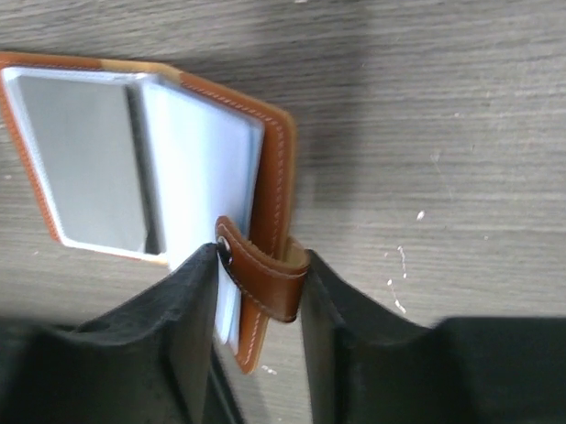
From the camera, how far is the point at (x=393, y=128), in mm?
The depth is 145 mm.
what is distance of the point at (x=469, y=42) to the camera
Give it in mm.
Its depth is about 125 mm.
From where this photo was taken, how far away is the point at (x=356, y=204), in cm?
16.5 cm.
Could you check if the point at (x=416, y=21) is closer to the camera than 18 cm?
yes
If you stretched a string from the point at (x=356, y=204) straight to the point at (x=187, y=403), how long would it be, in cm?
Roughly 10.2 cm.
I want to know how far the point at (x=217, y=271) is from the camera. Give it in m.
Maybe 0.144 m.
